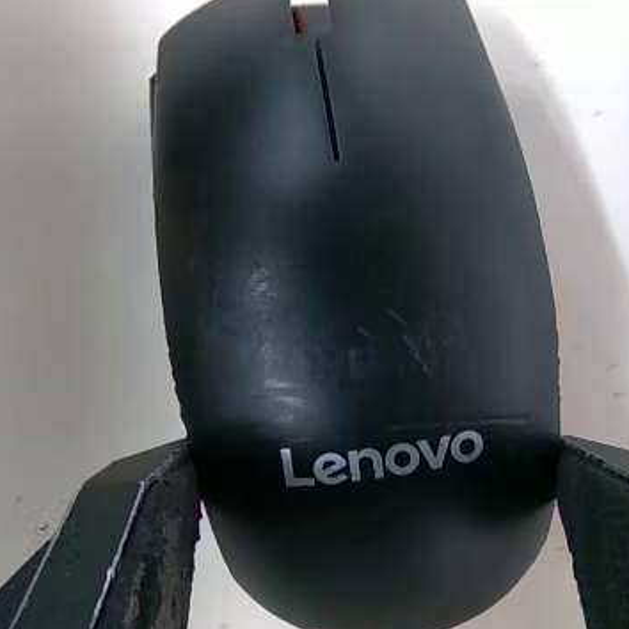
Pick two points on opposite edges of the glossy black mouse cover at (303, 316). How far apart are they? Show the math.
Actual span ≈ 5.4 cm
Endpoints: (167, 330), (551, 293)
Span in pixels = √((551 - 167)² + (330 - 293)²) = 386 px
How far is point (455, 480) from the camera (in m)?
0.086
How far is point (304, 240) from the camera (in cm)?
9.1
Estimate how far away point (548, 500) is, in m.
0.094
